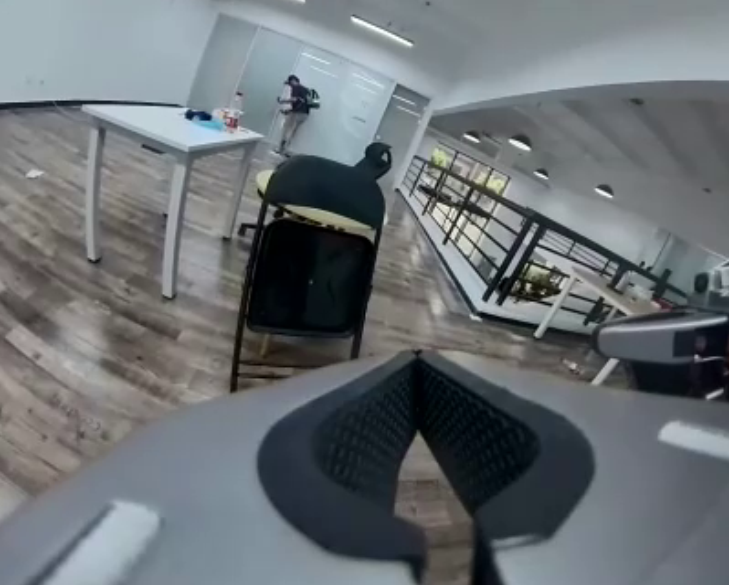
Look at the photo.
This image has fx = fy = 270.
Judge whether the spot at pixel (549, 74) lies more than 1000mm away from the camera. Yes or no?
Yes.
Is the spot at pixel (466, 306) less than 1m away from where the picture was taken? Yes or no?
No.
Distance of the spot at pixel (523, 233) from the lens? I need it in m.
Maybe 2.013m.
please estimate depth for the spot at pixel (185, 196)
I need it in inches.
I'd say 41.3in.
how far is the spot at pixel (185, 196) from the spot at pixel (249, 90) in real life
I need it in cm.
Approximately 532.0cm.
